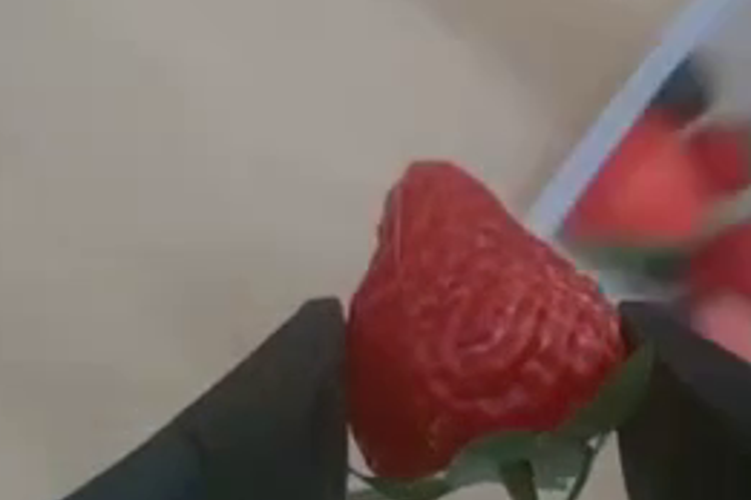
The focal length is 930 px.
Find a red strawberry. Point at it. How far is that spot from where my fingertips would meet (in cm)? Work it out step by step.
Where the fingertips would meet: pixel (503, 347), depth ≈ 10.9 cm
Red strawberry: pixel (640, 202), depth ≈ 32.7 cm
Forward = object depth − fingertip depth = 32.7 − 10.9 = 21.8 cm
Right of the fingertips ≈ 6.9 cm
Down from the fingertips ≈ -1.4 cm
Distance = √(forward² + right² + down²) = √(21.8² + 6.9² + (-1.4)²) = 22.9 cm
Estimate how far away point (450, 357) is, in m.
0.09
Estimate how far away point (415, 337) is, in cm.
9.4
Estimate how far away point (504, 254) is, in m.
0.10
